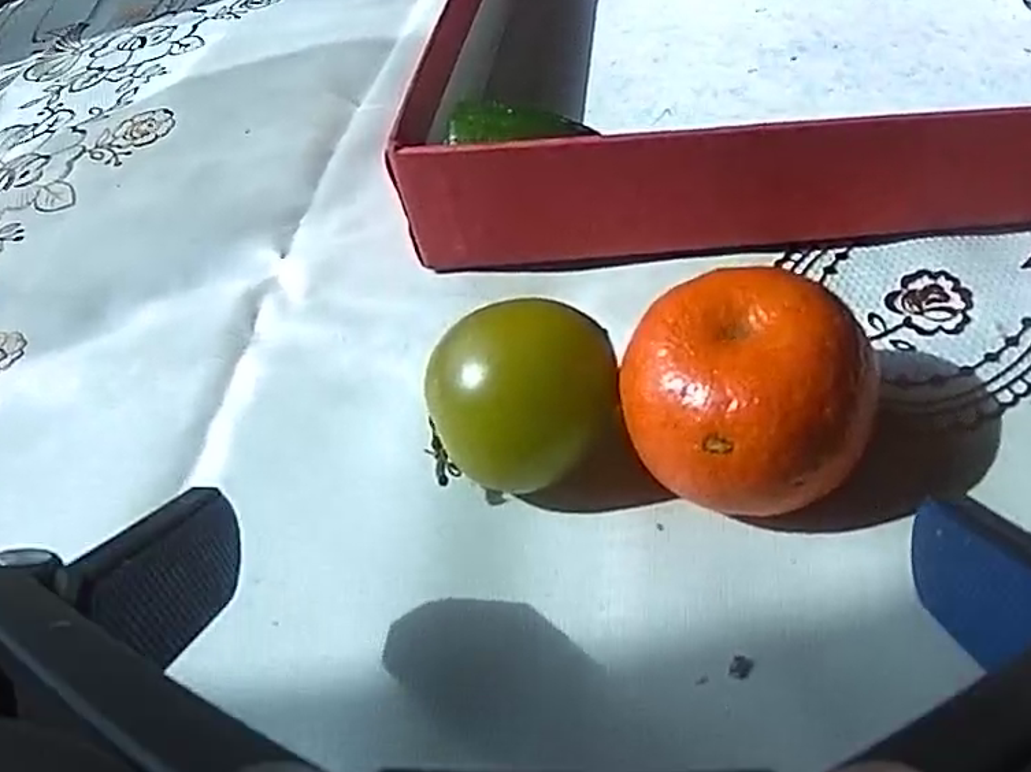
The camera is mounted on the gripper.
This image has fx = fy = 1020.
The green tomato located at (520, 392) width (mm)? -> 34 millimetres, roughly.
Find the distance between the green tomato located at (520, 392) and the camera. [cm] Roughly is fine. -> Looks like 17 centimetres.
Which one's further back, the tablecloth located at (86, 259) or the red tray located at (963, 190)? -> The farther one is the tablecloth.
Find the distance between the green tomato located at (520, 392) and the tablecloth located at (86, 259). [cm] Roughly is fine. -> That's roughly 17 centimetres.
